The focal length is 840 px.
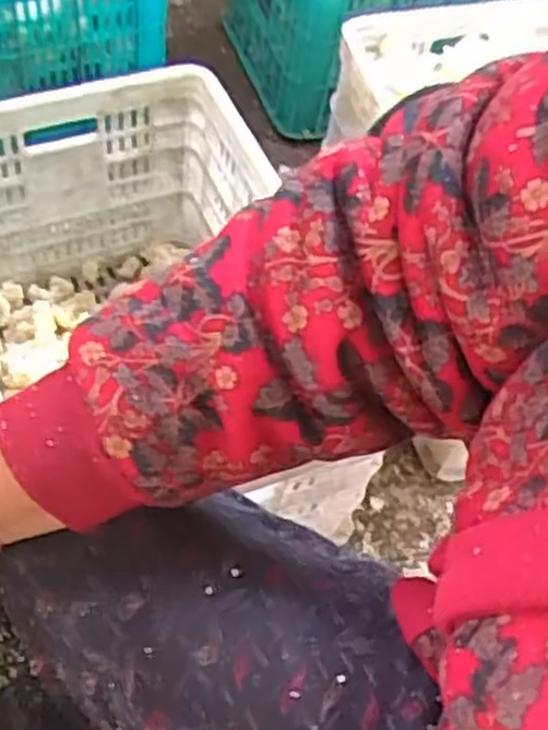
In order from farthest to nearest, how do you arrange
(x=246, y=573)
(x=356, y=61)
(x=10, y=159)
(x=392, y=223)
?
(x=356, y=61), (x=10, y=159), (x=246, y=573), (x=392, y=223)

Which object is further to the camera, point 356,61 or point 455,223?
point 356,61

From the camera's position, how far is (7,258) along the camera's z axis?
1.059 meters

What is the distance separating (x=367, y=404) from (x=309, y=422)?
0.081ft

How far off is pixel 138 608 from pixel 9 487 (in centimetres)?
8.5

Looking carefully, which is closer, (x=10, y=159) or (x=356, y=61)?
(x=10, y=159)

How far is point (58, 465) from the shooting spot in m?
0.344

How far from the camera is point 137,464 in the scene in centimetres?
34.3

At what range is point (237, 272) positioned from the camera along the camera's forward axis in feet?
1.119

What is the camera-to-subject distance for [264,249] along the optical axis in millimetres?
342

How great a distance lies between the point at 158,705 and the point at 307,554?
4.54 inches

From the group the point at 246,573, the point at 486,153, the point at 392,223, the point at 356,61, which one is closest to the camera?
the point at 486,153

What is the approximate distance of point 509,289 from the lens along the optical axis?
27.9 cm

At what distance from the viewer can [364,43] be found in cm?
108.9

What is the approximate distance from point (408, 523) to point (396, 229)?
694 millimetres

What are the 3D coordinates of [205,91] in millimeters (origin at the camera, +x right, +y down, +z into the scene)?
(-81, -310, 1003)

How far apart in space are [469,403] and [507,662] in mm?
122

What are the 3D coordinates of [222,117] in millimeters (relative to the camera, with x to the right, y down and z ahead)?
(-60, -269, 963)

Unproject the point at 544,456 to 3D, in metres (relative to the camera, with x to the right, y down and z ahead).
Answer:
(0.077, 0.027, 0.250)

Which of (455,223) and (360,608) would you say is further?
(360,608)

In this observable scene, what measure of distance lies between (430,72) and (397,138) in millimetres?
864

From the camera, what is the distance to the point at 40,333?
0.994 m

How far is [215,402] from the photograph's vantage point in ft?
1.113
